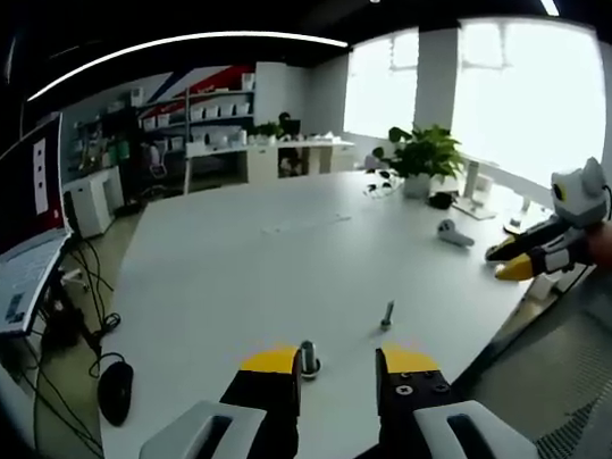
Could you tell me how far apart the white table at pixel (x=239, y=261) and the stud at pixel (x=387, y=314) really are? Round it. about 36 centimetres
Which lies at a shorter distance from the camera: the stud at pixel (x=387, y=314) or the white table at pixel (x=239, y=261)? the stud
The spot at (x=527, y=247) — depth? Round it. about 21 centimetres
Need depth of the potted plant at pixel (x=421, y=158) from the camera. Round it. about 92 centimetres
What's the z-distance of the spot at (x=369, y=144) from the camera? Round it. about 385 centimetres
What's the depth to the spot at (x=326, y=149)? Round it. about 349 centimetres
